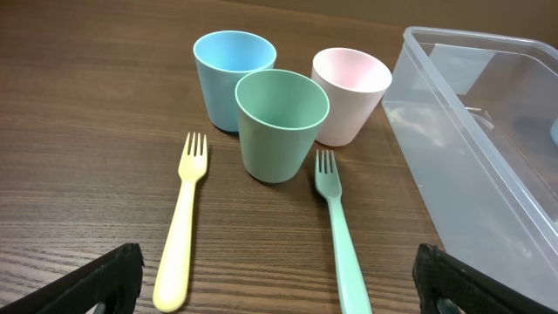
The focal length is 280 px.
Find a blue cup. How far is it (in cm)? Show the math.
Position in the image: (233, 52)
Endpoints: (206, 105), (246, 32)
Size in the image = √((246 − 206)² + (105 − 32)²) = 83 px
Real size ≈ 8.6 cm
Distance from the camera = focal length × real size / size in the image = 280 × 8.6 / 83 = 29.0 cm
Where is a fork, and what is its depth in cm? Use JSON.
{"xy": [353, 293], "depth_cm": 20.7}
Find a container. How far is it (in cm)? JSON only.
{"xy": [502, 180], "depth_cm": 18.1}
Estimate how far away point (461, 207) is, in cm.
22.8
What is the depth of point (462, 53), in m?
0.337
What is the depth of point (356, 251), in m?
0.237
